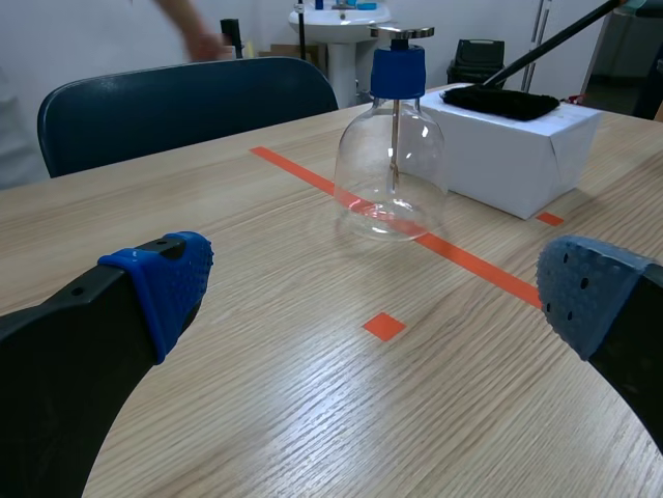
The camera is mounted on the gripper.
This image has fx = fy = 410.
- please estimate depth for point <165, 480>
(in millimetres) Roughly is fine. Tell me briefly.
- 180 mm from the camera.
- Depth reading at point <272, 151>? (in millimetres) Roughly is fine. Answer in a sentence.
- The depth is 512 mm.
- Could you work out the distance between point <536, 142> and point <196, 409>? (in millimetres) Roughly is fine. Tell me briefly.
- Somewhere around 321 mm.
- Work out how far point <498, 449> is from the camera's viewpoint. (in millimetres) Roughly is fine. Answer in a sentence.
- Its depth is about 192 mm.
